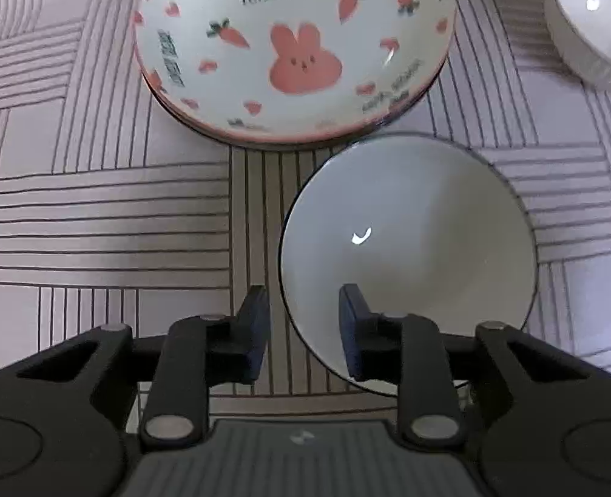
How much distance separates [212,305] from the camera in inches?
9.34

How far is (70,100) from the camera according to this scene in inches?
10.87

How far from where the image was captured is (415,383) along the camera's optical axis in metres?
0.075

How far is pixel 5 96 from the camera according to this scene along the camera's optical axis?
0.283m

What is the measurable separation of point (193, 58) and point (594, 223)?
0.269m

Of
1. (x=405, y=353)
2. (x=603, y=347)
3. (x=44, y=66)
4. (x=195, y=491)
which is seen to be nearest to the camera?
(x=195, y=491)

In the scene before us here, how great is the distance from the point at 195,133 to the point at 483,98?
18.3 centimetres

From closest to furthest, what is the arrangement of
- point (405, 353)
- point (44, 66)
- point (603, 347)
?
point (405, 353) < point (603, 347) < point (44, 66)

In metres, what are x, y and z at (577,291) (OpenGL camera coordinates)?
(0.157, -0.029, -0.230)

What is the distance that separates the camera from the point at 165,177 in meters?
0.257

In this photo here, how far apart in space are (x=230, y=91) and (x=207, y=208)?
2.77 inches

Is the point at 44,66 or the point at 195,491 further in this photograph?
the point at 44,66

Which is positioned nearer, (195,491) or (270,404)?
(195,491)

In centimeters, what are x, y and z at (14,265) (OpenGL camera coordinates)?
(-18.4, -1.6, -24.7)

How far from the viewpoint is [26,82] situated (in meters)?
0.286

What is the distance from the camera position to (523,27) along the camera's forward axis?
10.92 inches

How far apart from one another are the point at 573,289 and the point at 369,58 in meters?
0.184

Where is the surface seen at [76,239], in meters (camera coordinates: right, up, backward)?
(-0.137, 0.002, -0.249)

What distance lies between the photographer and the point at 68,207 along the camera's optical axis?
0.833ft

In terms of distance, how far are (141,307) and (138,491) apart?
0.651ft

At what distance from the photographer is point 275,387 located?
230mm

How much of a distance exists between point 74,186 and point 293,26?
0.569 feet

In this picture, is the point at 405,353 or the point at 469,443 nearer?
the point at 469,443
